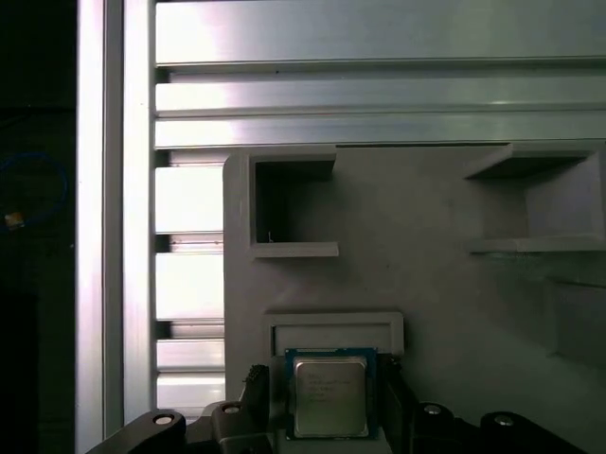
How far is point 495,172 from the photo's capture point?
0.510 feet

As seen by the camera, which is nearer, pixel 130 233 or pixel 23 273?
pixel 130 233

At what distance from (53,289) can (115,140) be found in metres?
1.053

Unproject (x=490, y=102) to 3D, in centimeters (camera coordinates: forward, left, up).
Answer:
(17.6, -9.0, 6.1)

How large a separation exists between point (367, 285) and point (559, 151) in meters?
0.088

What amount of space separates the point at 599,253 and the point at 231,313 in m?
0.166

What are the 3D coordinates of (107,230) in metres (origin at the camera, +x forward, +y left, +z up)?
(0.174, 0.091, 0.001)

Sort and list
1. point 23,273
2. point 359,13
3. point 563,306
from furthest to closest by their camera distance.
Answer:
point 23,273 → point 359,13 → point 563,306

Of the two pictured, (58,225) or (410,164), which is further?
(58,225)

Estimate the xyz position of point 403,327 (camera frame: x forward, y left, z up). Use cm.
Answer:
(16.5, -4.5, -4.2)

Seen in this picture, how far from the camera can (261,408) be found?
0.123 m

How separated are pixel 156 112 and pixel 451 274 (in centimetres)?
15.6

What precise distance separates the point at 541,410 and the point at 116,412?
0.630 feet

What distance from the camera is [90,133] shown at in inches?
6.89

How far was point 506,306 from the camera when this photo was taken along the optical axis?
0.165 meters

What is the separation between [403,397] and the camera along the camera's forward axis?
127 mm

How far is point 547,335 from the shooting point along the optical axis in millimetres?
164

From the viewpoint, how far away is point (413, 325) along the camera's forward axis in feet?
0.541

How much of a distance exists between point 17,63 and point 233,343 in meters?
1.289

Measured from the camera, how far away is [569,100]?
17.6cm

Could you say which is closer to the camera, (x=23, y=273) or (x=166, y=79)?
(x=166, y=79)

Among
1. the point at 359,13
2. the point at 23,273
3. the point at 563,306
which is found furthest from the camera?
the point at 23,273

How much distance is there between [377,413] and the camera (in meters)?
0.148
